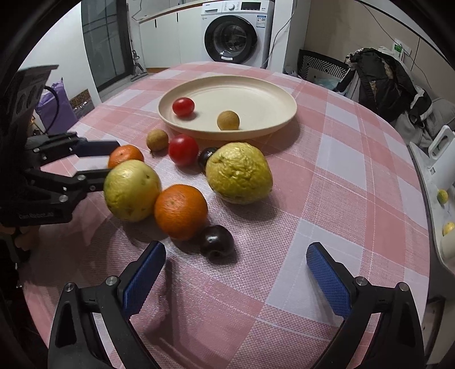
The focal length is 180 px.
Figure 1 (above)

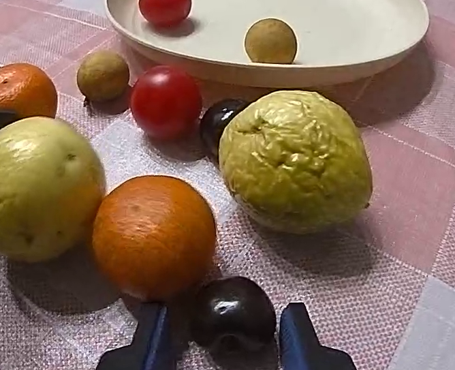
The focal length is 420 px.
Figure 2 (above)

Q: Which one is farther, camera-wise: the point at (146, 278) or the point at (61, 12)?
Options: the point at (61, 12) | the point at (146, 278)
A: the point at (61, 12)
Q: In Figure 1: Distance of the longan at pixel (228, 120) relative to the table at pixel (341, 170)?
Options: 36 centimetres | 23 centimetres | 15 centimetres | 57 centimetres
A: 15 centimetres
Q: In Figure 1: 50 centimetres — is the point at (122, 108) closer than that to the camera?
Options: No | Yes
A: Yes
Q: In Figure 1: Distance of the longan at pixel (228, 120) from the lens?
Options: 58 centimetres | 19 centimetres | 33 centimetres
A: 19 centimetres
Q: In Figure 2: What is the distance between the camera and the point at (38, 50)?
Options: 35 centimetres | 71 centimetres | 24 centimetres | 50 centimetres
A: 24 centimetres
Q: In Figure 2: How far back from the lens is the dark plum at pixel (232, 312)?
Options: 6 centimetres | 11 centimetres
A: 11 centimetres
